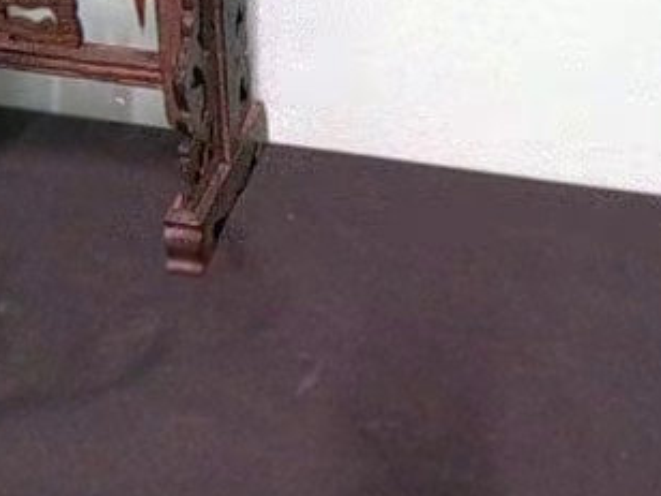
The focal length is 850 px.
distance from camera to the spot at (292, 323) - 29.2 cm.
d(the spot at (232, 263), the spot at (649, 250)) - 16.4 cm.
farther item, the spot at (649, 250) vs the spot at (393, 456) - The spot at (649, 250).
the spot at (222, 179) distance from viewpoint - 33.2 cm.
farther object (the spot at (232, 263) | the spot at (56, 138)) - The spot at (56, 138).
